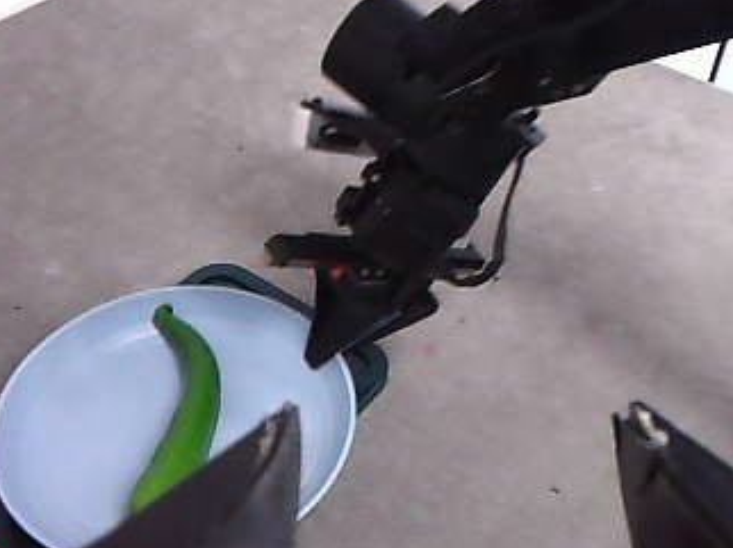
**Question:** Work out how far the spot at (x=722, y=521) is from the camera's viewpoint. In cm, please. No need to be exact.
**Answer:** The range from the camera to the spot at (x=722, y=521) is 9 cm.

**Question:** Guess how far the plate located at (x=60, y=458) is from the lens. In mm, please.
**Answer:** The plate located at (x=60, y=458) appears at a camera distance of 626 mm.

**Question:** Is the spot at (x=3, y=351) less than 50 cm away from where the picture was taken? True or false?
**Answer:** false

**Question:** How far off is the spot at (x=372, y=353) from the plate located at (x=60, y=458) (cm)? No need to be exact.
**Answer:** Measured point to point, the plate located at (x=60, y=458) and the spot at (x=372, y=353) are 20 cm apart.

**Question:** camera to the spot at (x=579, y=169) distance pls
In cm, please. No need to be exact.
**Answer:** Relative to the camera, the spot at (x=579, y=169) sits at a depth of 86 cm.

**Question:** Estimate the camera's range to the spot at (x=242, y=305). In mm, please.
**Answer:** In this image, the depth of the spot at (x=242, y=305) is roughly 709 mm.

